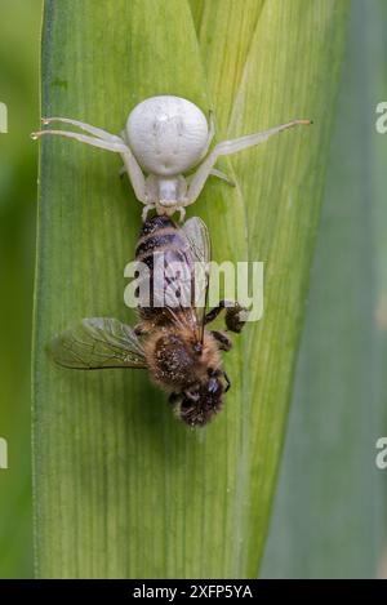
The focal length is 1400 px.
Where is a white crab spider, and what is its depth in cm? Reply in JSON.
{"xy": [165, 150], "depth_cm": 9.3}
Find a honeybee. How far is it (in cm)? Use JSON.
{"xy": [164, 327], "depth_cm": 9.5}
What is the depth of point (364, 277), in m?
0.11
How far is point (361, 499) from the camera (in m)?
0.12
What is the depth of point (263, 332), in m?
0.09
